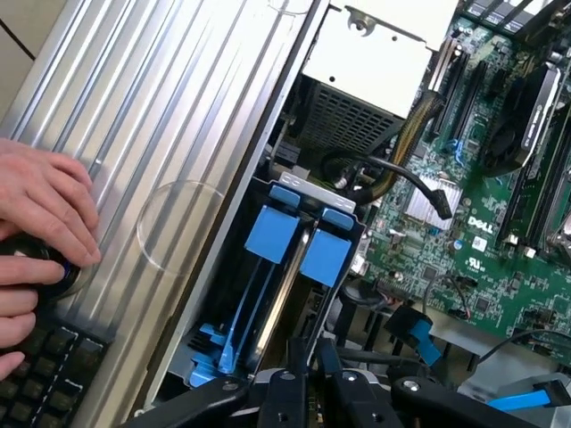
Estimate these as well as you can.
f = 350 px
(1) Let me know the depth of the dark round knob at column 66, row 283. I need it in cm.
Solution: 31.4
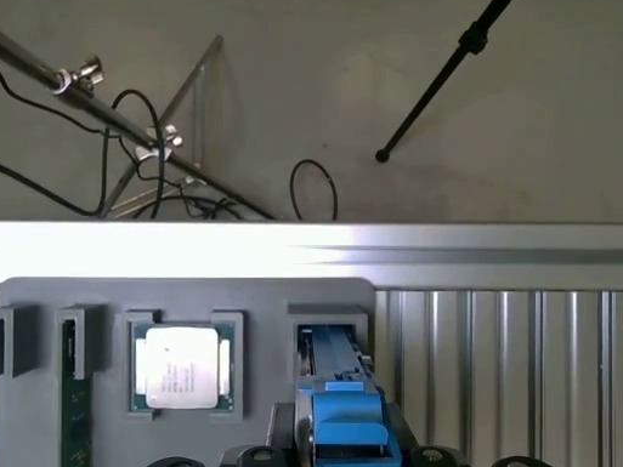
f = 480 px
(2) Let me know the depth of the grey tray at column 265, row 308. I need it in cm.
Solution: 25.9
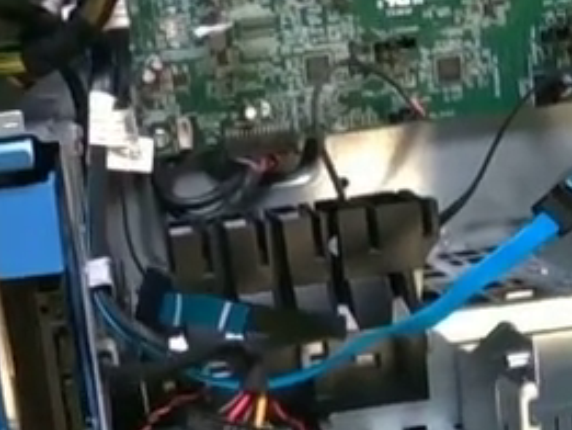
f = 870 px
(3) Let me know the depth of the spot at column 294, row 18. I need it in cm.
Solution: 38.4
